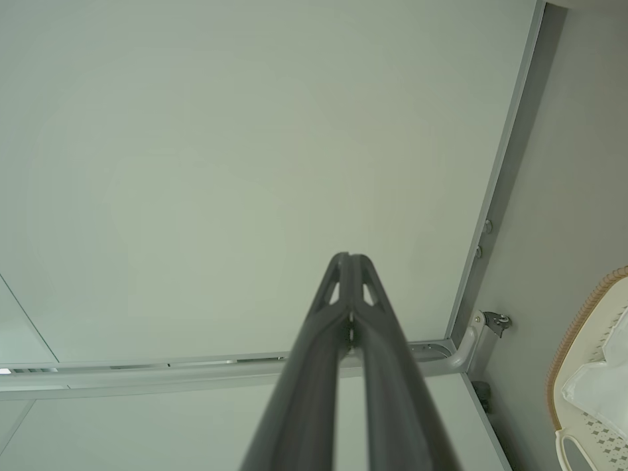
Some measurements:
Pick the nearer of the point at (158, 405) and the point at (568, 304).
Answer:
Looking at the point at (158, 405) and the point at (568, 304), the camera sits closer to the point at (568, 304).
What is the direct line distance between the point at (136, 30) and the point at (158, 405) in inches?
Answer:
The segment joining the point at (136, 30) and the point at (158, 405) has a length of 31.7 inches.
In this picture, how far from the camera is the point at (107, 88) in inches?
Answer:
From the viewpoint of this photo, the point at (107, 88) is 23.6 inches away.
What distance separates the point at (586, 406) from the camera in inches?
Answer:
Looking through the camera, the point at (586, 406) is about 16.4 inches away.
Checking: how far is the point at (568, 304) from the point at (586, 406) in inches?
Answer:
Measured point to point, the point at (568, 304) and the point at (586, 406) are 8.6 inches apart.
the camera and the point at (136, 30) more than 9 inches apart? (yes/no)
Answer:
yes
